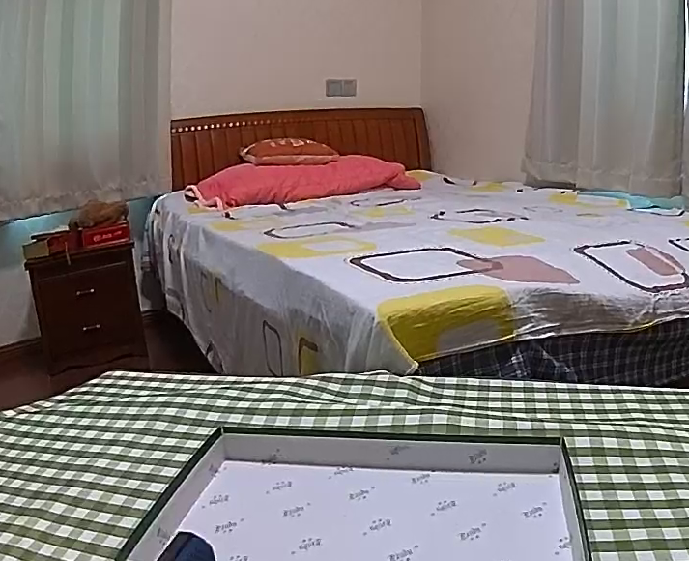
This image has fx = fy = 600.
So how far away from us is the point at (445, 193) in this picture? No need to be exact. Reply in plain English.
I'd say 2.3 m.
Range to the point at (423, 289)? No need to be exact. Reply in plain English.
The point at (423, 289) sits about 0.9 m away.
Judging from the image, how far is the point at (503, 45) from the point at (101, 287)? No need to be exact. Reply in plain English.
Somewhere around 2.0 m.
Let me know how far beyond the point at (371, 302) the point at (410, 83) sits along the viewing direction. No need to be exact. Reply in plain English.
That's about 2.3 m.
Estimate the camera's range to the point at (503, 45). No need to be exact. Reply in plain English.
Its depth is about 2.6 m.
Camera-to-point at (101, 287) range? No need to be exact. Reply in plain English.
About 2.3 m.
